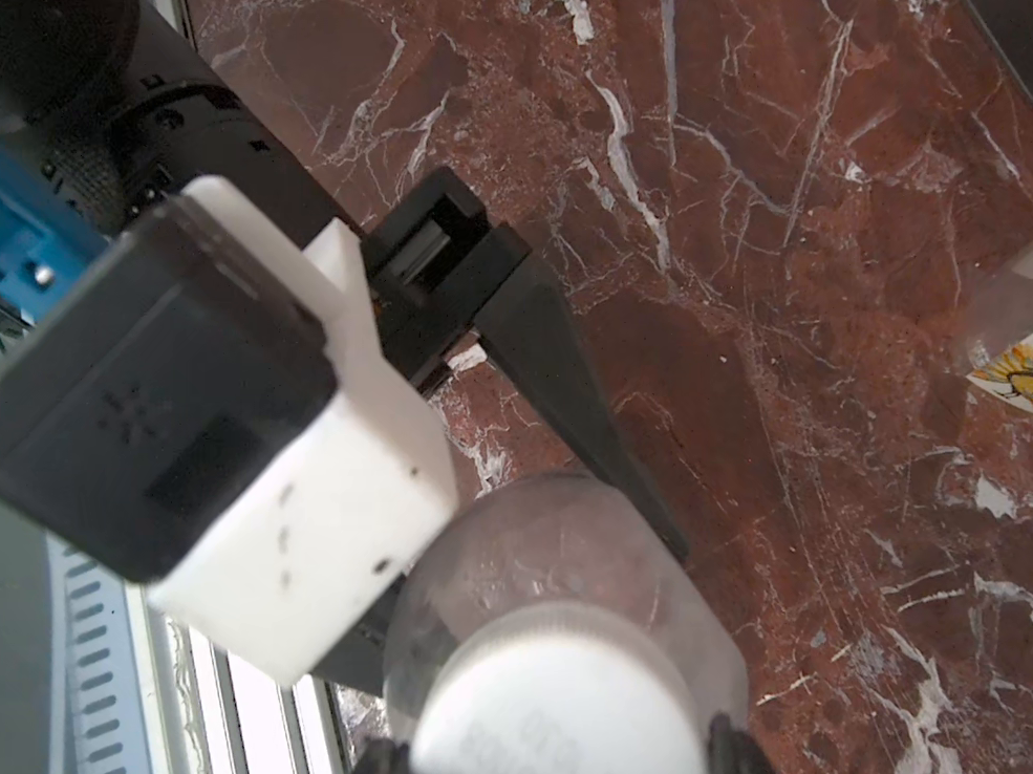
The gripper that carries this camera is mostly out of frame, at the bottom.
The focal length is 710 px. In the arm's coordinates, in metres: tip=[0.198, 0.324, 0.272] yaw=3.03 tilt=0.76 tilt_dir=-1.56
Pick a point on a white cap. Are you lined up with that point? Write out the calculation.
White cap: at (558, 762)
Going straight down, the gripper lands at: (557, 764)
Error right in the picture ≈ 0.001 m
Error up in the picture ≈ 0.002 m
Picture right, in the arm's axes = (cos(yaw), sin(yaw)) = (cos(3.03), sin(3.03)) = (-0.994, 0.111)
Picture up, in the arm's axes = (-sin(yaw), cos(yaw)) = (-0.111, -0.994)
Move = error right * picture right + error up * picture up = 0.001 * (-0.994, 0.111) + 0.002 * (-0.111, -0.994) = (-0.001, -0.002) m
Target = tip + move = (0.198, 0.324) + (-0.001, -0.002) = (0.197, 0.322) m
Length of the move = sqrt((-0.001)^2 + (-0.002)^2) = 0.002 m
Lined up (within 0.02 m)? 0.002 < 0.02, so yes
